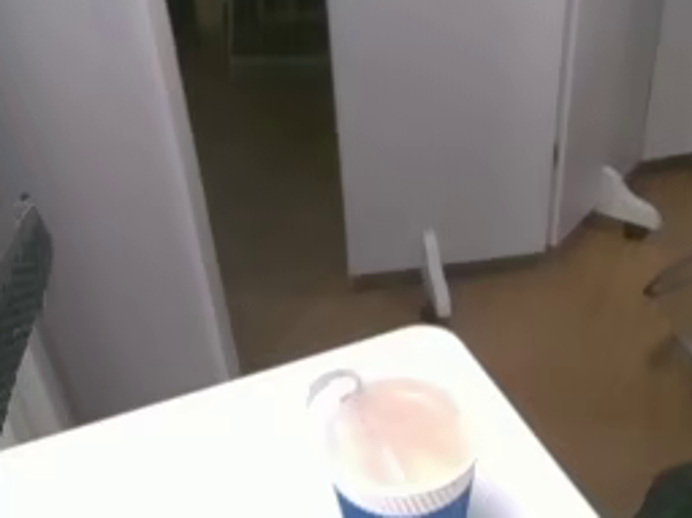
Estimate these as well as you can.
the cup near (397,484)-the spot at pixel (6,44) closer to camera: the cup near (397,484)
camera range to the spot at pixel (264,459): 0.5 meters
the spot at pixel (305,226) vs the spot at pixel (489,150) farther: the spot at pixel (305,226)
